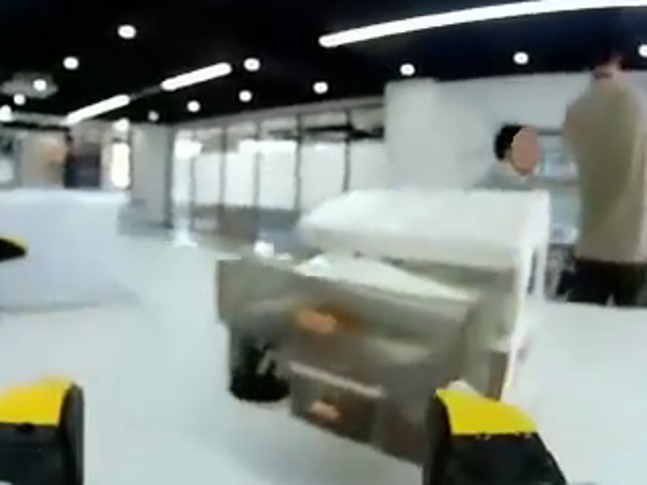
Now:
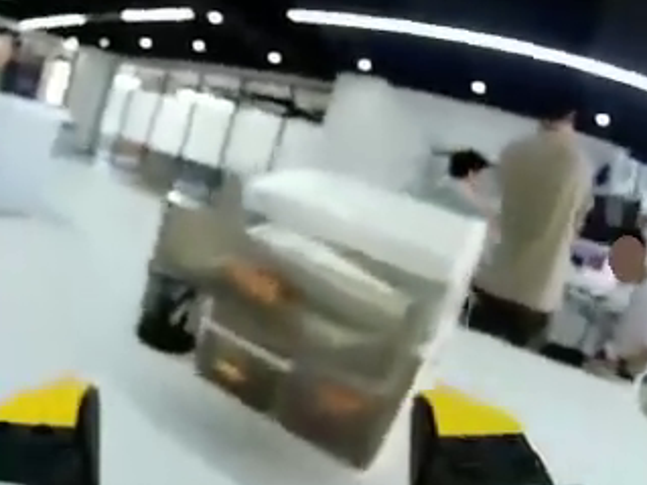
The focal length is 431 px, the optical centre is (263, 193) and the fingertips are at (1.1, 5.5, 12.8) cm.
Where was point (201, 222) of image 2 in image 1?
[255, 271]
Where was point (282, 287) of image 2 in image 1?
[338, 317]
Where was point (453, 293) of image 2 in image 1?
[522, 275]
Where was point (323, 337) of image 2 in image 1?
[387, 359]
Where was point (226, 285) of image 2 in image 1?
[291, 327]
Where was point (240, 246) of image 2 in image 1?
[297, 286]
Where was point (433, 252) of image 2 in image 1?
[491, 241]
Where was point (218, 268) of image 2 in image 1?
[281, 313]
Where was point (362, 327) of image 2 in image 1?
[426, 337]
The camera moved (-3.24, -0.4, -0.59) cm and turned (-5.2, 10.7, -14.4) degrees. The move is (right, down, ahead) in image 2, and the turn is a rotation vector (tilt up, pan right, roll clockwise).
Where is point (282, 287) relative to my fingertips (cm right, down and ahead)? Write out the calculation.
In image 1: (338, 317)
Lens distortion: small
Without the rotation = (338, 317) rotated by (5.2, -10.7, 14.4) degrees = (230, 279)
Parallax in x = 230 - 282 = -52 px
Pixels from centre = 230 - 263 = -33 px
Depth = (focal length × move right - pixels from centre × move ahead) / parallax = (431 × (-3.24) - (-33) × (-0.59)) / (-52) = (-1396.44 - 19.47) / (-52) = -1415.91 / (-52) = 27.2 cm
Right of the camera ≈ 1.3 cm
Down from the camera ≈ 6.1 cm
Offset = (right, down, depth) - fingertips = (1.3, 6.1, 27.2) - (1.1, 5.5, 12.8) = (0.2, 0.6, 14.4) cm
Between the fingers? no
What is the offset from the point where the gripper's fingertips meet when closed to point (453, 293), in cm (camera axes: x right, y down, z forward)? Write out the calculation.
In image 1: (522, 275)
Lens distortion: too large to triangulate
Depth ≈ 32.9 cm
Right of the camera ≈ 15.9 cm
Down from the camera ≈ 8.3 cm
Offset = (right, down, depth) - fingertips = (15.9, 8.3, 32.9) - (1.1, 5.5, 12.8) = (14.8, 2.8, 20.1) cm
Between the fingers? no
